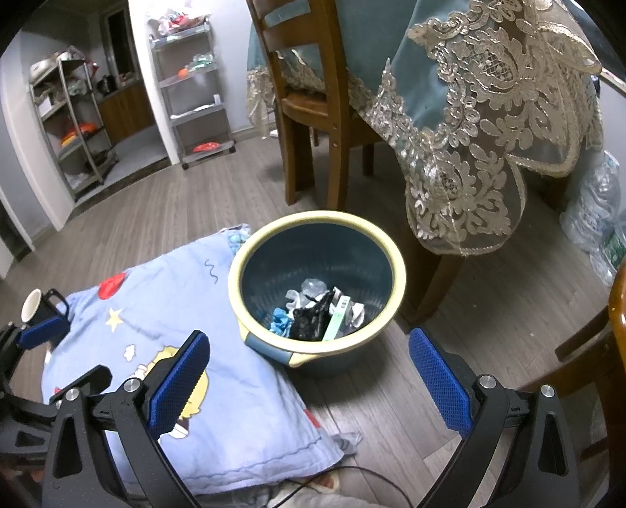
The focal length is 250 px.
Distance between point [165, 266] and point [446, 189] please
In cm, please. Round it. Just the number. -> 48
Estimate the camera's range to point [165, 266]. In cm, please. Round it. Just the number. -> 42
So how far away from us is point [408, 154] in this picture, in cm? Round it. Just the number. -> 32
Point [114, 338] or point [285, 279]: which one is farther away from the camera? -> point [285, 279]
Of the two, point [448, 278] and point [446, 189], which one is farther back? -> point [448, 278]
